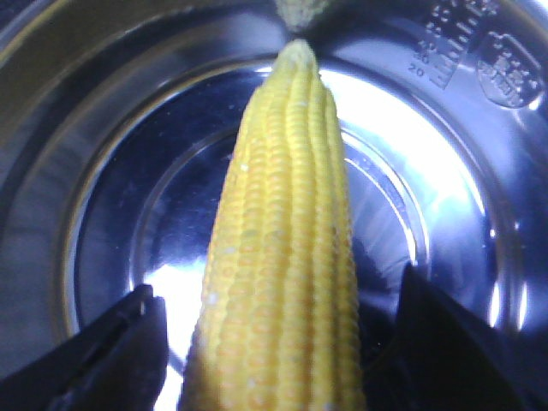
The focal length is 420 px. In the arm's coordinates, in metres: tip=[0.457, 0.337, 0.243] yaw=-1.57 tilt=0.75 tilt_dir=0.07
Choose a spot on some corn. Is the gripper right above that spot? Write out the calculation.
Corn: at (283, 282)
Where the gripper would land: (282, 311)
Error right in the picture: about 0.002 m
Error up in the picture: about 0.004 m
Picture right, in the arm's axes = (cos(yaw), sin(yaw)) = (cos(-1.57), sin(-1.57)) = (0.001, -1.000)
Picture up, in the arm's axes = (-sin(yaw), cos(yaw)) = (1.000, 0.001)
Move = error right * picture right + error up * picture up = 0.002 * (0.001, -1.000) + 0.004 * (1.000, 0.001) = (0.004, -0.002) m
Goal = tip + move = (0.457, 0.337) + (0.004, -0.002) = (0.461, 0.335) m
Distance to move = sqrt(0.004^2 + (-0.002)^2) = 0.004 m
Lined up (within 0.02 m)? 0.004 < 0.02, so yes
